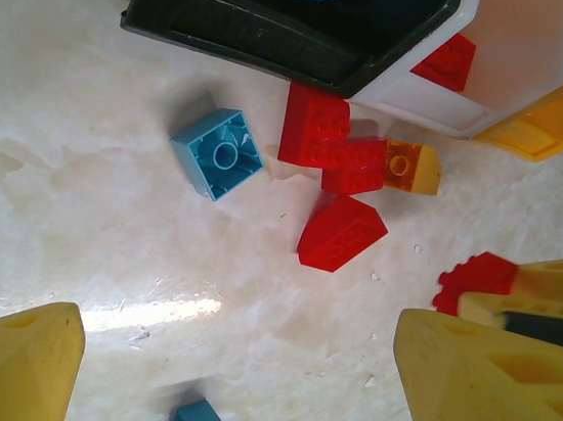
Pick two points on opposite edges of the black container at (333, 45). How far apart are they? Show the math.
Actual size ≈ 13.3 cm
Opposite edges: (123, 14), (451, 14)
Size in pixels = 451 - 123 = 328 px
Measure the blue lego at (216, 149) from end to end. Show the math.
Actual size ≈ 3.6 cm
Opposite edges: (200, 119), (237, 185)
Size in pixels = √((237 - 200)² + (185 - 119)²) = 76 px
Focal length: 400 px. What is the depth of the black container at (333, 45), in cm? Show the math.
Distance from the camera = focal length · actual size / size in pixels = 400 · 13.3 / 328 = 16.2 cm
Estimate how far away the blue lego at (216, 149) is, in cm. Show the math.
Distance from the camera = focal length · actual size / size in pixels = 400 · 3.6 / 76 = 18.9 cm
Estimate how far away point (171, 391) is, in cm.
22.5
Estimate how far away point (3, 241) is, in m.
0.165
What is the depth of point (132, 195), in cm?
19.0
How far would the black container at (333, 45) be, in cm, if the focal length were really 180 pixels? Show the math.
Distance from the camera = focal length · actual size / size in pixels = 180 · 13.3 / 328 = 7.3 cm
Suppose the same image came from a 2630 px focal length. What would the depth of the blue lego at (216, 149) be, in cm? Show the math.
Distance from the camera = focal length · actual size / size in pixels = 2630 · 3.6 / 76 = 124.6 cm
